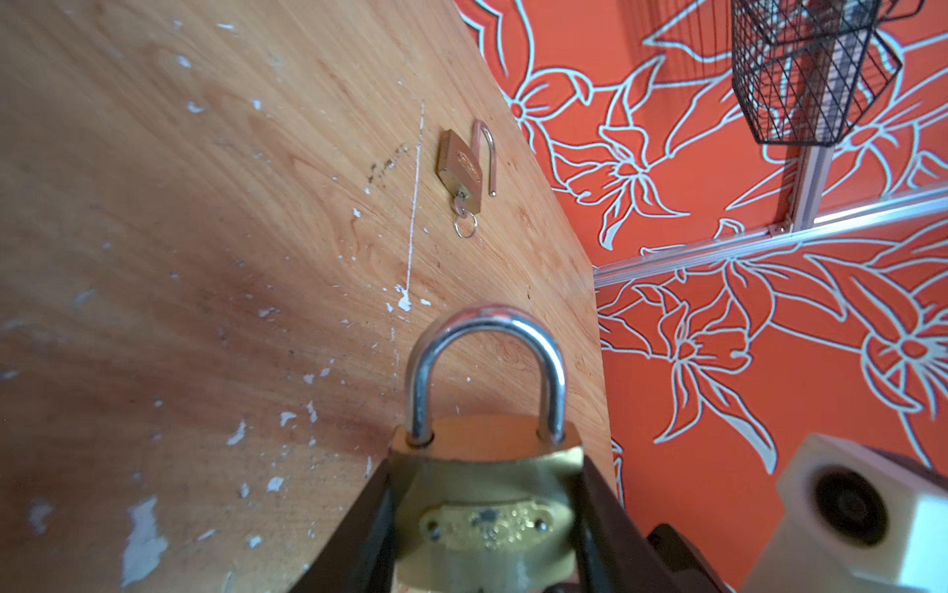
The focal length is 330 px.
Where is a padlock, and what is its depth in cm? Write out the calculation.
Position in the image: (482, 474)
Endpoints: (390, 448), (582, 448)
Apparent span = 582 - 390 = 192 px
Real span ≈ 4.7 cm
Depth = focal length · real span / apparent span = 330 · 4.7 / 192 = 8.1 cm
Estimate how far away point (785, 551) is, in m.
0.12
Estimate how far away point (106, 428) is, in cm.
9.7
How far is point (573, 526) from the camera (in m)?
0.08
